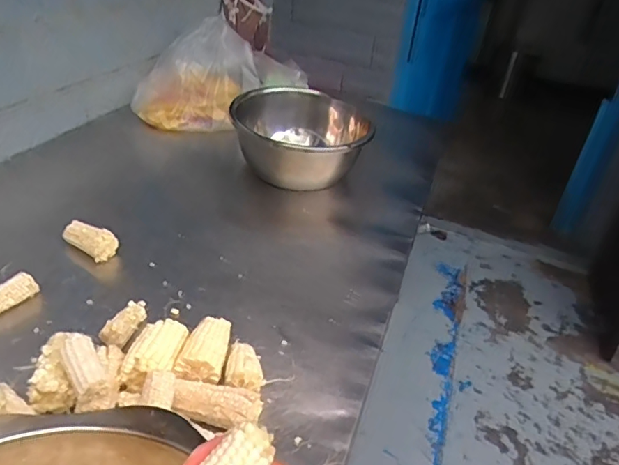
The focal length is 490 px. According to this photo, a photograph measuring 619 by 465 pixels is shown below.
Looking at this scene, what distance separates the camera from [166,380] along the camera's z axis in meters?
0.53

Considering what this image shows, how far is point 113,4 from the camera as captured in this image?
112.3cm

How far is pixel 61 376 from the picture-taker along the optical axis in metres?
0.53

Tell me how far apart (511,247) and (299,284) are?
1.60 metres

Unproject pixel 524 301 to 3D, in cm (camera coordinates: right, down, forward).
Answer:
(80.6, 25.9, 183.6)

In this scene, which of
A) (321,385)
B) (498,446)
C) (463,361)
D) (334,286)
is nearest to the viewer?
(321,385)

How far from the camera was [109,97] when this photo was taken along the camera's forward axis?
3.935 feet

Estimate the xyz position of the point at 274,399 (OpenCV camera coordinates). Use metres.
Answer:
(-0.041, 0.198, 0.583)

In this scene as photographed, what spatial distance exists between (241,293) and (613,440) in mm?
1224

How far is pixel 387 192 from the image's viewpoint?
108.9 cm

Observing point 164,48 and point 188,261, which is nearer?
point 188,261

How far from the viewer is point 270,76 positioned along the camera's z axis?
134.1 centimetres

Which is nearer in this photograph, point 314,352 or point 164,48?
point 314,352

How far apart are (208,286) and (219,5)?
1.12 m

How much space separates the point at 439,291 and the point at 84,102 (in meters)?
1.29

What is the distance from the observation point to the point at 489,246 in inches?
82.00

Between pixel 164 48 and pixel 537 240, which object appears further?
pixel 537 240

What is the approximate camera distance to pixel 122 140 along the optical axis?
1100 millimetres

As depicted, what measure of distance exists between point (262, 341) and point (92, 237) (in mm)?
320

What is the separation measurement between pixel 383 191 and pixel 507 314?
92.7 centimetres

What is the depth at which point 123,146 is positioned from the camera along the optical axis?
1.07m

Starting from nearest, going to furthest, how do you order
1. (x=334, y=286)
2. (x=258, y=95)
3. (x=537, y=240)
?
(x=334, y=286)
(x=258, y=95)
(x=537, y=240)

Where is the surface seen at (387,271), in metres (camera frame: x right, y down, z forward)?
(0.131, 0.065, 0.817)
